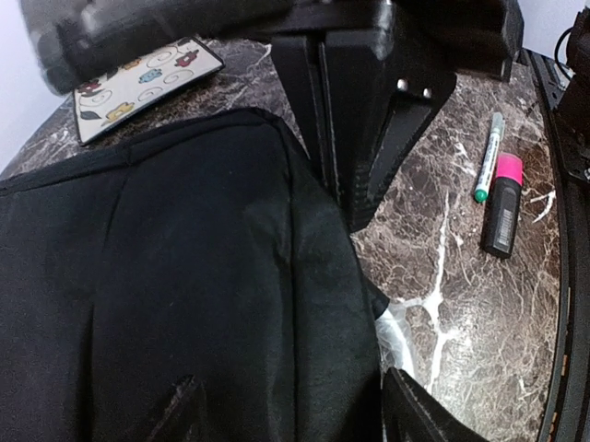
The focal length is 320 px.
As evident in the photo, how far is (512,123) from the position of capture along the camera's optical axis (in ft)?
0.940

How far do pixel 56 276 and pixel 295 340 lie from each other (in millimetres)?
143

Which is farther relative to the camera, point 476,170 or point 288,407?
point 476,170

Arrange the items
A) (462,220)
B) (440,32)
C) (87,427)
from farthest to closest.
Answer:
(462,220)
(87,427)
(440,32)

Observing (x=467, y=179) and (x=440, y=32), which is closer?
(x=440, y=32)

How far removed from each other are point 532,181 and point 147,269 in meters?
0.329

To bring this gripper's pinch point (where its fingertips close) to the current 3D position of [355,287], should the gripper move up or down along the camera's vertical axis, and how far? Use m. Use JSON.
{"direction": "up", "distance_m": 0.032}

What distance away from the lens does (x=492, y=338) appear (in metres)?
0.180

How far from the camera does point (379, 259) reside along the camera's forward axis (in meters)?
0.224

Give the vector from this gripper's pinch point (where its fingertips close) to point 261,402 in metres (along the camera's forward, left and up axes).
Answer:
(0.001, 0.011, -0.006)

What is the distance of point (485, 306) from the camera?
7.59 inches

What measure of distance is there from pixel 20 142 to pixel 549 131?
77.9 cm

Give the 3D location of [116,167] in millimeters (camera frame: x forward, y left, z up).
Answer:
(183, 111, 36)

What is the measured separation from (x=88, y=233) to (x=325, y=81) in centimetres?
15.2

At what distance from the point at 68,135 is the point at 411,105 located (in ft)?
1.455

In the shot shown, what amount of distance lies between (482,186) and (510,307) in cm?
10.4

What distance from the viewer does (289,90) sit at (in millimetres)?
106

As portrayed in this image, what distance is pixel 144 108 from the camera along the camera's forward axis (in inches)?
13.55

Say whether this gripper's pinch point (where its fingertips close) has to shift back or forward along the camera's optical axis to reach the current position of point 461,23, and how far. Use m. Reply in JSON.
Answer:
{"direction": "back", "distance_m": 0.019}

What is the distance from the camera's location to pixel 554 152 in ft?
0.850

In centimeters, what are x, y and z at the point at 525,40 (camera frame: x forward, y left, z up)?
(37.3, -40.9, 31.2)

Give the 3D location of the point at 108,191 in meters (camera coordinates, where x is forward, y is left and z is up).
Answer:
(0.173, 0.110, 0.019)

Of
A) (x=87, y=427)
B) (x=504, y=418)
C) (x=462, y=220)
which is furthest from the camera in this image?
(x=462, y=220)

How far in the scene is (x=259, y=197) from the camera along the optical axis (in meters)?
0.141

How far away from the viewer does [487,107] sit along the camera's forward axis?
30.3 cm

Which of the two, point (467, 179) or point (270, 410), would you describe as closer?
point (270, 410)

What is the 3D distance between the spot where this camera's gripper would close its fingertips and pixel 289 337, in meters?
0.018
